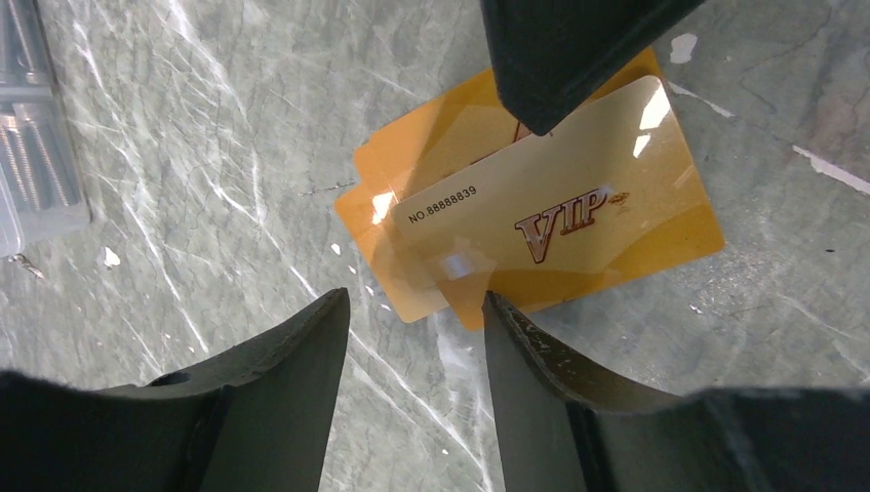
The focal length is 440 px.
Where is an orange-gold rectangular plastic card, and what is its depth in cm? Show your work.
Pixel: (575, 214)
Edge pixels: (436, 283), (691, 158)
Size in the image = sqrt((691 - 436)**2 + (283 - 158)**2) = 284 px
True size ~ 8.6 cm
Distance = focal length * true size / size in the image = 440 * 8.6 / 284 = 13.3 cm
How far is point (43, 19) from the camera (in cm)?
18.9
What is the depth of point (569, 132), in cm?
12.3
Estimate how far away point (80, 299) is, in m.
0.244
